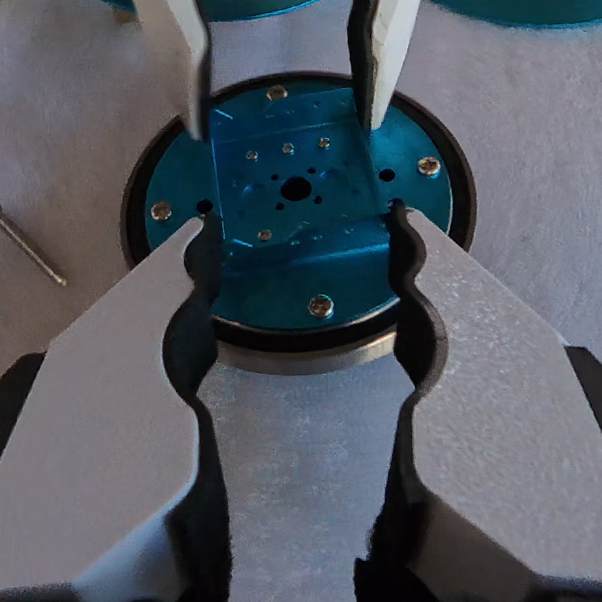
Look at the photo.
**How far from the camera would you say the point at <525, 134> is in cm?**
19.6

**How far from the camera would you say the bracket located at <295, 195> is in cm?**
16.8

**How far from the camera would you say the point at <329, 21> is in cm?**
22.4

